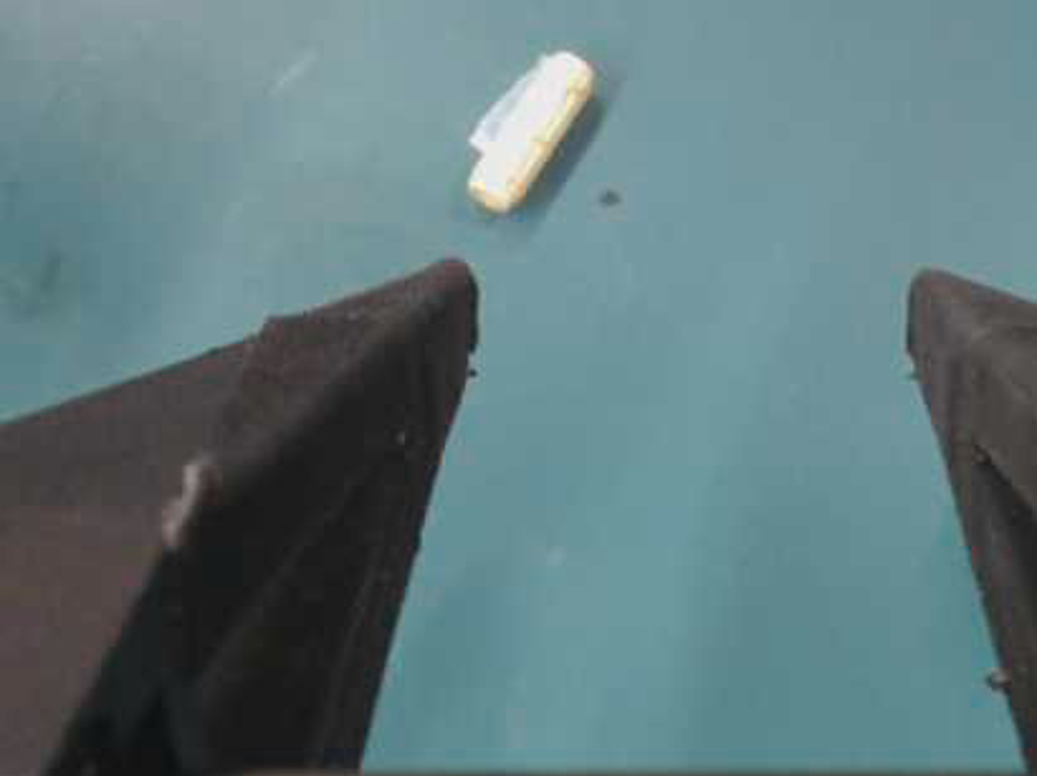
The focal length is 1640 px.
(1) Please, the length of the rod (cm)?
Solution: 2.7 centimeters.
